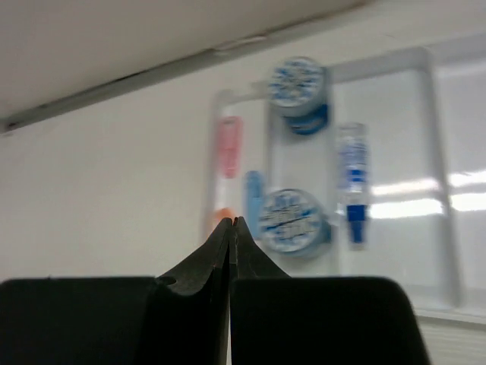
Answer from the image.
**Question:** how far is the white tray at (418, 98) off the gripper centerline, left or right in meters?
**Answer:** Right 0.198m.

**Question:** How much approach distance remains between the fingertips and the white tray at (418, 98) in meters?
**Answer:** 0.202m.

